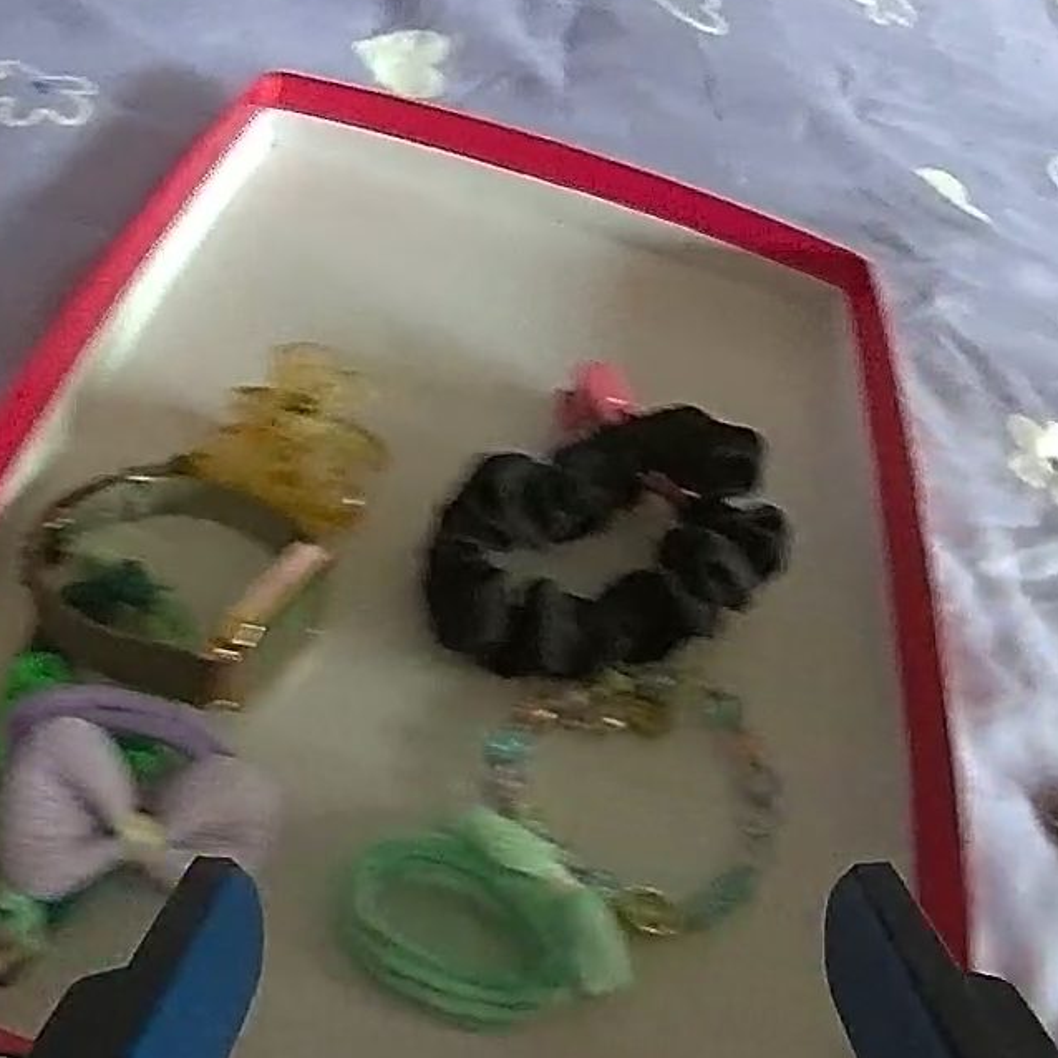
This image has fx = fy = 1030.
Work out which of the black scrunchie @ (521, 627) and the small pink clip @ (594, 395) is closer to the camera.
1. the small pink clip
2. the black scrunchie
2.

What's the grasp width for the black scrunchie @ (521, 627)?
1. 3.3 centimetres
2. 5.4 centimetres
2.

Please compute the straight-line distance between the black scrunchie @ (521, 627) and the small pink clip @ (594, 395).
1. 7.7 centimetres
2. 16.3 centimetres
1.

